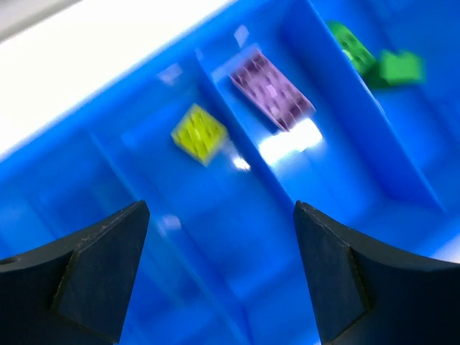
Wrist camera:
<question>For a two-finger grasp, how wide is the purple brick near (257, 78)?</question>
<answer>Approximately 3.2 cm.</answer>
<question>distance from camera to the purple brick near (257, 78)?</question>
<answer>The purple brick near (257, 78) sits about 21.6 cm away.</answer>
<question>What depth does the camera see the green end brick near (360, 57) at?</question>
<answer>Looks like 22.0 cm.</answer>
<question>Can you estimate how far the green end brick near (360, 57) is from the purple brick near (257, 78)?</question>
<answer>Best guess: 8.4 cm.</answer>
